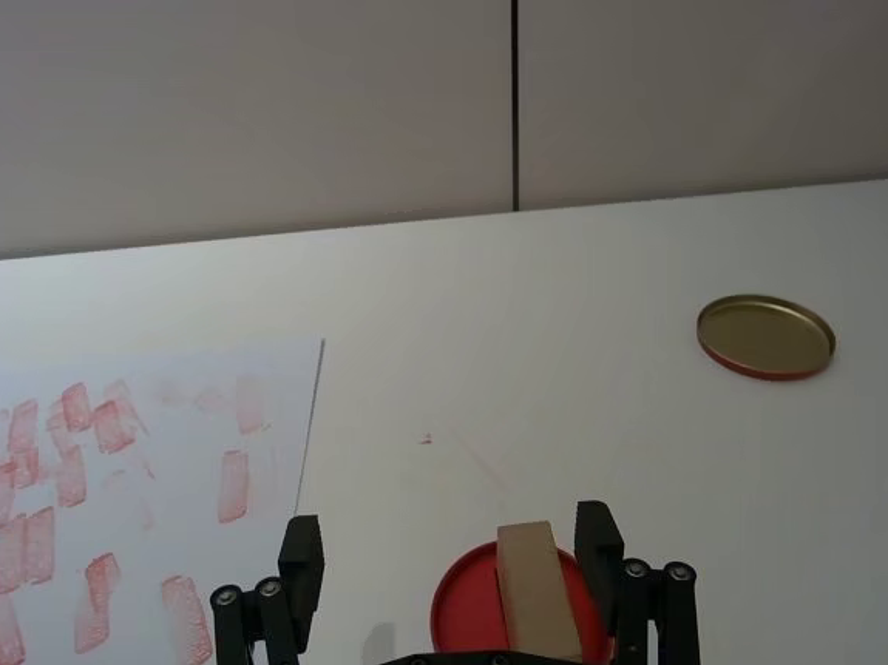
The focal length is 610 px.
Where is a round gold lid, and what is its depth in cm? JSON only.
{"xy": [766, 334], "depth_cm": 32.3}
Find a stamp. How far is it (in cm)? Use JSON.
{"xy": [538, 593], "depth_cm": 18.6}
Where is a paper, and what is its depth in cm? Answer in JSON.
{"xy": [156, 463], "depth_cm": 29.8}
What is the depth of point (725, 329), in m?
0.328
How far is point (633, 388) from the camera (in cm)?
30.9
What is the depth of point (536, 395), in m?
0.311
